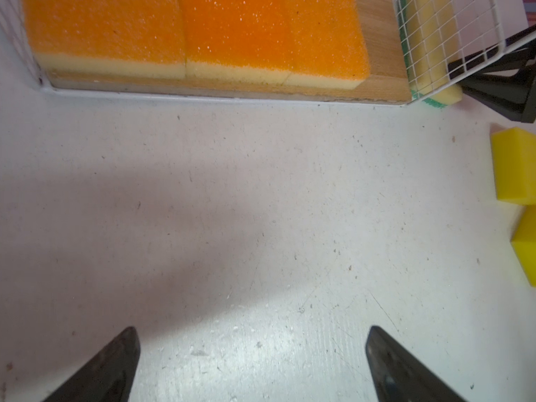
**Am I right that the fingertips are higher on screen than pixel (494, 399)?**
Yes.

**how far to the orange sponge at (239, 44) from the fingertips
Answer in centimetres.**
My estimate: 14.8 centimeters.

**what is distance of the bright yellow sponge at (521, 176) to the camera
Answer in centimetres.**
Maybe 28.9 centimeters.

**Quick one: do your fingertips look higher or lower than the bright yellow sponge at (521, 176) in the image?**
The fingertips are lower in the image.

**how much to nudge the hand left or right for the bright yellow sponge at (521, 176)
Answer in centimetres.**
33.3 centimeters right, more or less.

